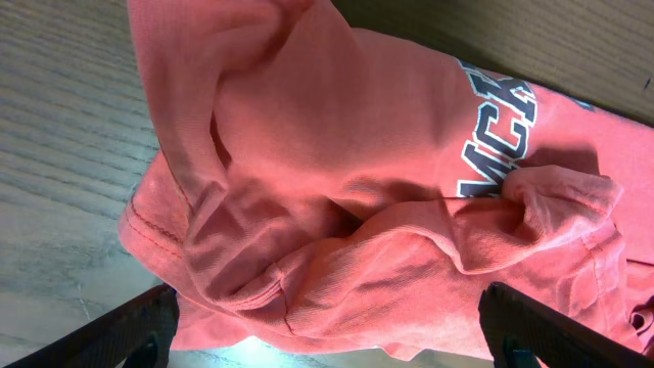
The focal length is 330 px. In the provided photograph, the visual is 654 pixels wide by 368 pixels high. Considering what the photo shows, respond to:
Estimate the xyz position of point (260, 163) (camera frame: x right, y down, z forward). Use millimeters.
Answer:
(-24, -8, 118)

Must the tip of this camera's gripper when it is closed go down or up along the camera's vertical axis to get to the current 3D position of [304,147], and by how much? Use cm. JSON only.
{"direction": "up", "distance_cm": 4.7}

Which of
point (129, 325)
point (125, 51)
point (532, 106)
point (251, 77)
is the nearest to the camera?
point (129, 325)

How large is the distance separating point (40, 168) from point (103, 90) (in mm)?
45

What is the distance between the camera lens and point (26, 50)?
12.5 centimetres

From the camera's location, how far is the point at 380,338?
0.147 meters

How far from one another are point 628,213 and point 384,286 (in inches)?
6.65

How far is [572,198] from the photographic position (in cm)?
14.4

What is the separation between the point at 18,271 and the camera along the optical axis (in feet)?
0.502

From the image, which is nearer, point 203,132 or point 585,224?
point 203,132

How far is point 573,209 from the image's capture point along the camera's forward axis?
0.462 feet

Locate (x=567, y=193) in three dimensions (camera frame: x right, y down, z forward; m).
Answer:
(0.105, 0.004, 0.144)

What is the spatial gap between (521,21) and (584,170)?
84mm

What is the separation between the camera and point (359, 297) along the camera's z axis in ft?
0.456

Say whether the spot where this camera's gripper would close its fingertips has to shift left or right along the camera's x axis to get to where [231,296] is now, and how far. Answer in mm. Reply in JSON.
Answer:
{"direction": "left", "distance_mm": 36}

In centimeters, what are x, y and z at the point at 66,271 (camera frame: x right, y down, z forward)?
(-12.5, 4.1, 15.7)

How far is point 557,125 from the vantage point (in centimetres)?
16.4

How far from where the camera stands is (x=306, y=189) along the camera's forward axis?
0.423 ft

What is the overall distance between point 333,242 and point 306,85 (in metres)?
0.062

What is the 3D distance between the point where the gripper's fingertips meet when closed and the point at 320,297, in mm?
36

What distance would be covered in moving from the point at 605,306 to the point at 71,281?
0.277m

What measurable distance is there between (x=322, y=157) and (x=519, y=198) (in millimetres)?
91

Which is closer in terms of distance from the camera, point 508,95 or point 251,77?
point 251,77

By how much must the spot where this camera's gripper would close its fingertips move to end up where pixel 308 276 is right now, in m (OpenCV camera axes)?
(-0.007, 0.003, 0.039)

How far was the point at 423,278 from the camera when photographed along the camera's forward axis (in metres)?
0.143

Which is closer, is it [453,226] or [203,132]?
[203,132]

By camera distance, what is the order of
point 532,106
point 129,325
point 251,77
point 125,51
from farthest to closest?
point 532,106 → point 125,51 → point 251,77 → point 129,325
